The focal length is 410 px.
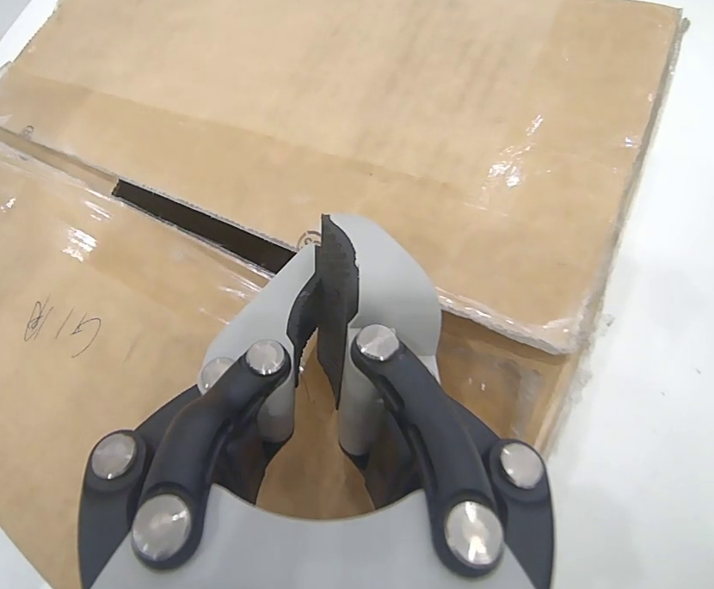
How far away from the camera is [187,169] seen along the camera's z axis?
14.5cm

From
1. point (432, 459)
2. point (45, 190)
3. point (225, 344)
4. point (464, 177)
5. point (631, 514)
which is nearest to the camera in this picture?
point (432, 459)

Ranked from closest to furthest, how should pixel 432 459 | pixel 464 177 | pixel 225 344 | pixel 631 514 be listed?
pixel 432 459 → pixel 225 344 → pixel 464 177 → pixel 631 514

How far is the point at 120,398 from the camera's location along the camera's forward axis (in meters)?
0.14

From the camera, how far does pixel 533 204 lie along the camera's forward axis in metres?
0.11

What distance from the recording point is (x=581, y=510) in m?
0.23

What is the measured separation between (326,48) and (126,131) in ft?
0.30

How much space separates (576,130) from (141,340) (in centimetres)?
15.2

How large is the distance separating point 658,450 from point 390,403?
0.731 ft

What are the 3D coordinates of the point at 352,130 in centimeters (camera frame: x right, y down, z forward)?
(-0.2, -5.4, 13.1)

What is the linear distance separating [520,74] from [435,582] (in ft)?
0.42

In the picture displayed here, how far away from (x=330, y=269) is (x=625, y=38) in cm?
11.4

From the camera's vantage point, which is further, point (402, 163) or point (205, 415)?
point (402, 163)

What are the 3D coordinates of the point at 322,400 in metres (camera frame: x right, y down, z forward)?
(-0.011, 0.032, 0.128)

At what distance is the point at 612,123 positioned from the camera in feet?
0.37

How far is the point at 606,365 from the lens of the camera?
243 millimetres

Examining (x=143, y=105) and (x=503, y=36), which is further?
(x=143, y=105)

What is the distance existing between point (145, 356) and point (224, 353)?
66 millimetres

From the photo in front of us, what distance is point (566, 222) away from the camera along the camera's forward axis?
10.8 centimetres

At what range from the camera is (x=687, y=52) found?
275 millimetres

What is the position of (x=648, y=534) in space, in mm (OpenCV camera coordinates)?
(148, 122, 219)

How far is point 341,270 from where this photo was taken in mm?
99
